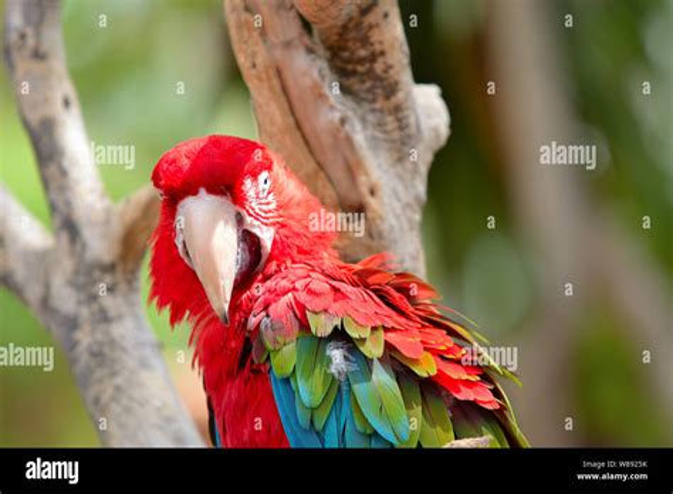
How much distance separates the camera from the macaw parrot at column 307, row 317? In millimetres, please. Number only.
777
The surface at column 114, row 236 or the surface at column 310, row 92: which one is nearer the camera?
surface at column 310, row 92
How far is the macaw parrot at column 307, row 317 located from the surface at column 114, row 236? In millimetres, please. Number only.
299
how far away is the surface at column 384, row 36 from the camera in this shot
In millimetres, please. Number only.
883
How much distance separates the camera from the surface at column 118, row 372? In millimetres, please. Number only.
1005
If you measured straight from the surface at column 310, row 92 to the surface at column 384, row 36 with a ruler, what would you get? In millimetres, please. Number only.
67
